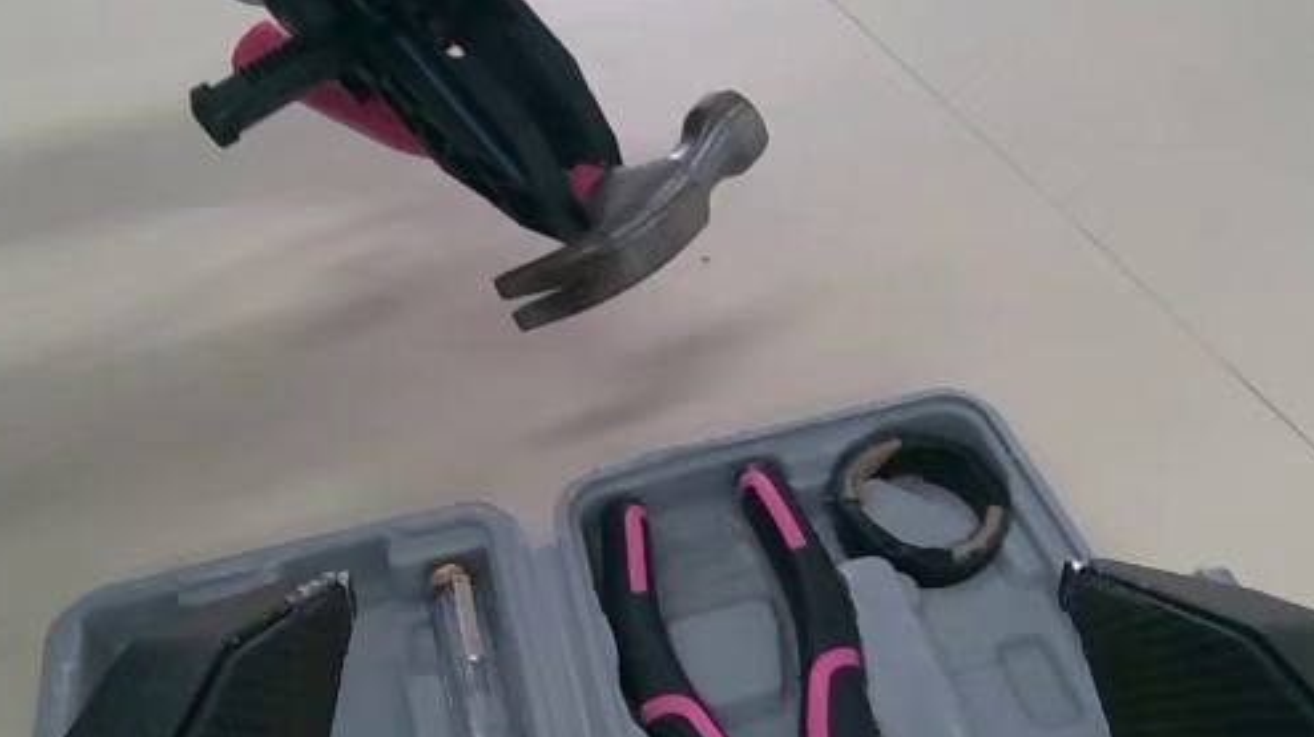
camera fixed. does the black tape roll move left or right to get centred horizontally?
left
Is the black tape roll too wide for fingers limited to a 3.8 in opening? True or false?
false
